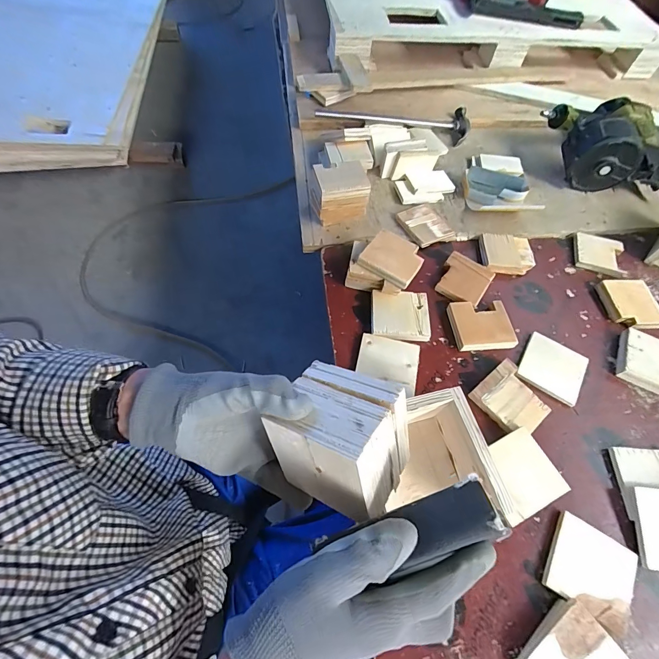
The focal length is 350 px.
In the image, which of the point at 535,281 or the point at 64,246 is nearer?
the point at 535,281

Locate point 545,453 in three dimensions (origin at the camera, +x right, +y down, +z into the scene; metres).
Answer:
(0.288, 0.165, 0.466)

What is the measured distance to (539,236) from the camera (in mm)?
689

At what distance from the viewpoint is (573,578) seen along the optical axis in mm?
404

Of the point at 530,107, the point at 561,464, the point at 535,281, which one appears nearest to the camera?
the point at 561,464

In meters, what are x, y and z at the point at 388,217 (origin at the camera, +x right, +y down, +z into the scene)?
(0.118, -0.222, 0.689)

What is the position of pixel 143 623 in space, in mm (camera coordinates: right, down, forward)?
(-123, 194, 236)

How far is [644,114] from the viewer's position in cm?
72.8

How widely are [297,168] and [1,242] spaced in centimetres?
124.6

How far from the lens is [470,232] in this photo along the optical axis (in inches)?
26.63

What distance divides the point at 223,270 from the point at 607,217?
118.4cm

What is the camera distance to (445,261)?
624 millimetres

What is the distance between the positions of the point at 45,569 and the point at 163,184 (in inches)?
59.78

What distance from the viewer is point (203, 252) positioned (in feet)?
4.489

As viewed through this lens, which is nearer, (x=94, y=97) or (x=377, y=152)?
(x=377, y=152)

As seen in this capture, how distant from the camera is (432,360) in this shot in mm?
546

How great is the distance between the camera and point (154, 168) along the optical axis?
4.662ft

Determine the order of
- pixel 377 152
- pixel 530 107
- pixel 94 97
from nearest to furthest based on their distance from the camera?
pixel 377 152 → pixel 530 107 → pixel 94 97

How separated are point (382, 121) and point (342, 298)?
0.458 meters

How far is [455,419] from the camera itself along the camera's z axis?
46.4cm

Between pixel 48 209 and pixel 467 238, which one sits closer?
pixel 467 238

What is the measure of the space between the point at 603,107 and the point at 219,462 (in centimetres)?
106.0

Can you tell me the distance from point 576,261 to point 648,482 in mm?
387
